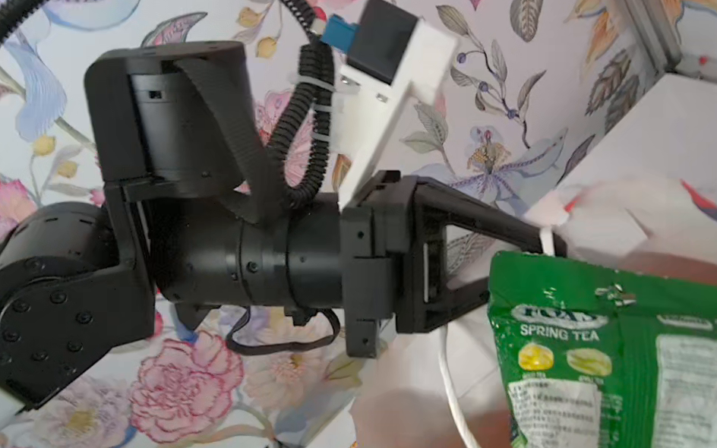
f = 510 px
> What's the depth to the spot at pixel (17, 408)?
23.9 cm
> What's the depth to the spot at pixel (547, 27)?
60.4 cm
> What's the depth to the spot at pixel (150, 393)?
66.9 cm
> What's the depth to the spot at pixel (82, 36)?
49.5 cm
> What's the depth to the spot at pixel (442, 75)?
21.9 cm
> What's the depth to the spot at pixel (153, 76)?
21.1 cm
